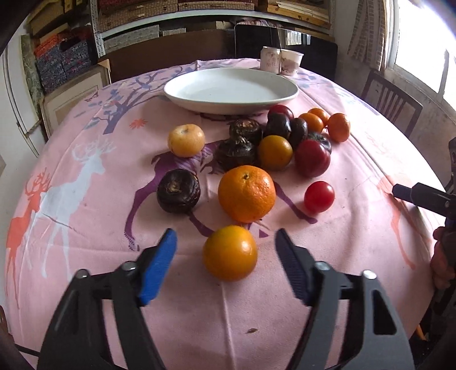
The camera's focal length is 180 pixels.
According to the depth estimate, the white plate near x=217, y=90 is 0.320 metres from the camera.
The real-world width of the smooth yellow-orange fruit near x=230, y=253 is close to 0.035 metres.
